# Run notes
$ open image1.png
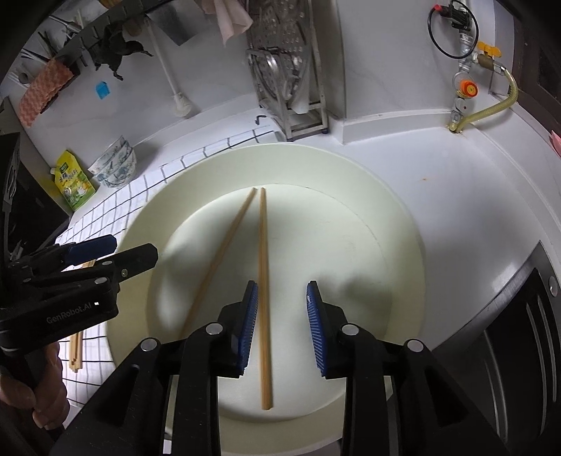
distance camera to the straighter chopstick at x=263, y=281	0.200 m
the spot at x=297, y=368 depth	0.154 m
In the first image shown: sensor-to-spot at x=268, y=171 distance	0.251 m
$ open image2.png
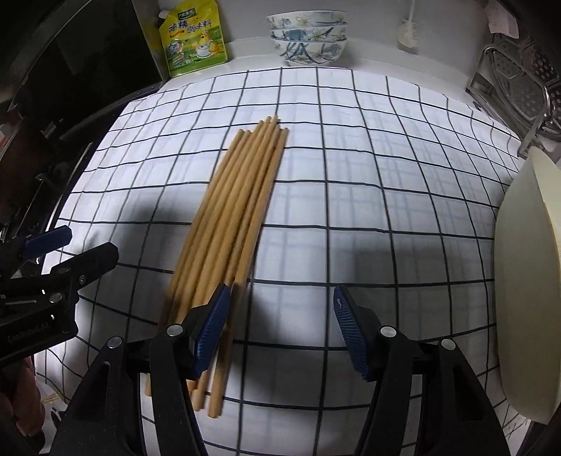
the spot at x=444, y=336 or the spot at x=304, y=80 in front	the spot at x=444, y=336
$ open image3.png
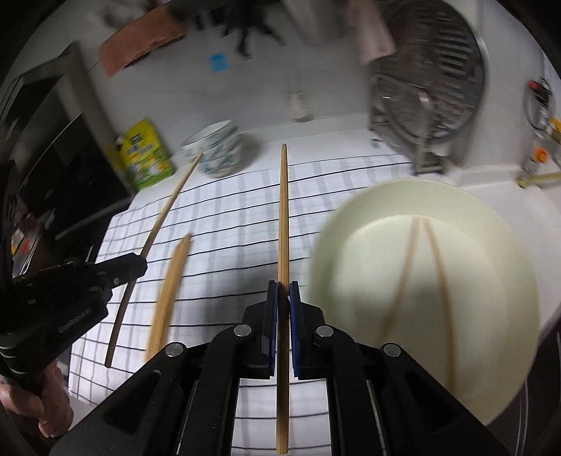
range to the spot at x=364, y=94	0.420 m
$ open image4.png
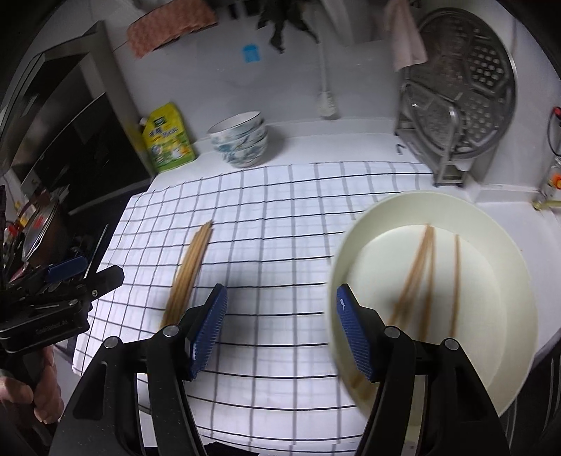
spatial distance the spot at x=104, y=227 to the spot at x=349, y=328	0.615 m
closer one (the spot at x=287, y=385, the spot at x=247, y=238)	the spot at x=287, y=385
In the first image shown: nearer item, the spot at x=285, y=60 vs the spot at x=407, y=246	the spot at x=407, y=246
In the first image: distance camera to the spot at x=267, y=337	0.171 m
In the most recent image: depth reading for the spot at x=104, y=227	0.434 m
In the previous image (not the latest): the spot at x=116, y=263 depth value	0.130 m
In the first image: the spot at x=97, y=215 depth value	0.362 m
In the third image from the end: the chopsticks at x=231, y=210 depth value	0.149 m
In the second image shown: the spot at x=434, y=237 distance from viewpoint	0.135 m
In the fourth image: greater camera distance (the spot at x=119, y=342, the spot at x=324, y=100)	the spot at x=324, y=100
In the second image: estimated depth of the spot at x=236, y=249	0.138 m
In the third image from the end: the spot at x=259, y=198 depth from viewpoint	0.153 m
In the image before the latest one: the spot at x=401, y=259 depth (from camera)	0.231 m
